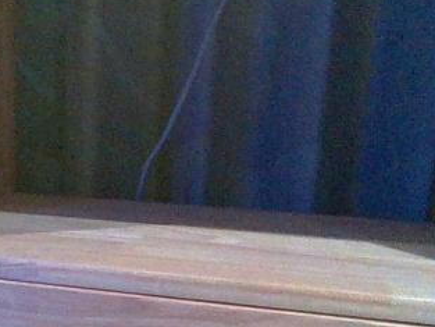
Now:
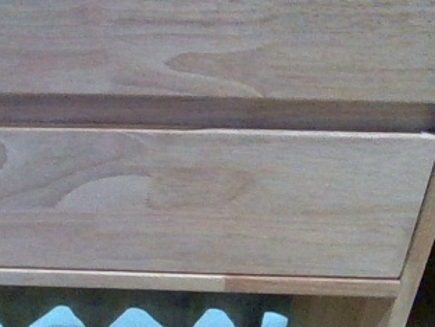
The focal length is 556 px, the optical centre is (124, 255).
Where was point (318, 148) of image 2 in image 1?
out of view
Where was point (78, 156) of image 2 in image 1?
out of view
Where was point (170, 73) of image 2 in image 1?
out of view
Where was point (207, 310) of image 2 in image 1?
out of view
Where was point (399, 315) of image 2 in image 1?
out of view
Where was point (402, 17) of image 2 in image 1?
out of view
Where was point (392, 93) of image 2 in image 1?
out of view
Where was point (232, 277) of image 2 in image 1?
out of view
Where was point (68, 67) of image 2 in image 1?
out of view
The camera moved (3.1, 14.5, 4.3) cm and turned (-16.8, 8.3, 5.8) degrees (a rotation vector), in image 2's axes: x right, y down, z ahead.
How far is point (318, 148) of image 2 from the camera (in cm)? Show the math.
In image 1: out of view, so can't triangulate
Estimated depth ≈ 42.9 cm
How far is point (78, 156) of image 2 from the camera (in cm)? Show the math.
In image 1: out of view, so can't triangulate
Estimated depth ≈ 44.5 cm
